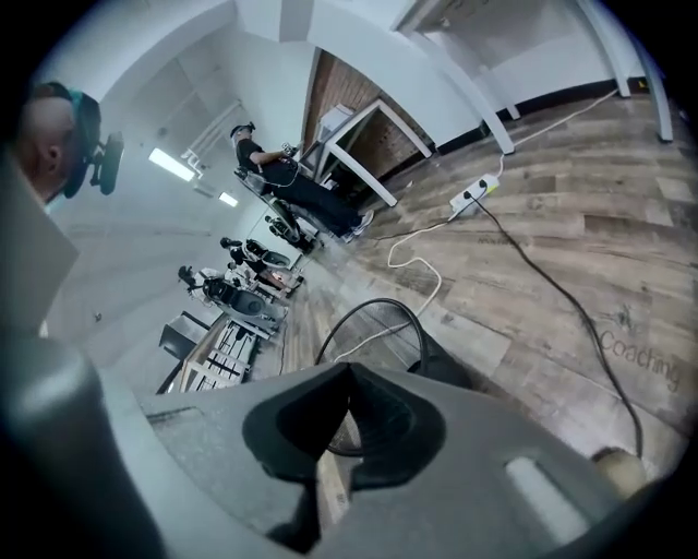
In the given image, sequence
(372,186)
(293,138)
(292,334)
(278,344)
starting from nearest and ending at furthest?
1. (372,186)
2. (292,334)
3. (278,344)
4. (293,138)

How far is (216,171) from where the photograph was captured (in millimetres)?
2941

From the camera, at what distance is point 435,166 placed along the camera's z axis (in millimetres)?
1095

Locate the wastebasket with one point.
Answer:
[442,366]

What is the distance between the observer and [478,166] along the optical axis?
658 mm

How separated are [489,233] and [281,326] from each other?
7.527 feet

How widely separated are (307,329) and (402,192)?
4.774 feet

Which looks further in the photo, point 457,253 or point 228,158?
point 228,158

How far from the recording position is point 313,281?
83.23 inches

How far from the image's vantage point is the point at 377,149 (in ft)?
5.63

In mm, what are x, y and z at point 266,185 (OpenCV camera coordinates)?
(-778, -896, 1297)

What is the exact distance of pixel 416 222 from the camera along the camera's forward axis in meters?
0.88

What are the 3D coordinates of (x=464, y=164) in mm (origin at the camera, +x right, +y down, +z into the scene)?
(705, -735, 779)

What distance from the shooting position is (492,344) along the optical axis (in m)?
0.30

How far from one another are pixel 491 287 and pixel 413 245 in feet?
1.51

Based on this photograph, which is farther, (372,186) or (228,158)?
(228,158)

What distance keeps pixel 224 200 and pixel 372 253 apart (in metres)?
5.04

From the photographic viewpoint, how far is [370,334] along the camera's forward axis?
26.12 inches
